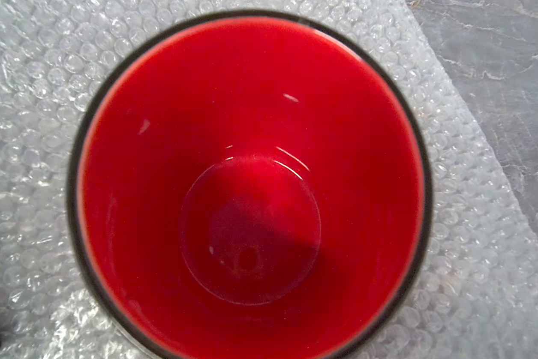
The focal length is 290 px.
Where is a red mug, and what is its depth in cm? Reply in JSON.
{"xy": [247, 230], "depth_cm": 12.8}
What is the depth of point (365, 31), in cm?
20.4
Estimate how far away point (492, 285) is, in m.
0.160
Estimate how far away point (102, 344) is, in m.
0.137
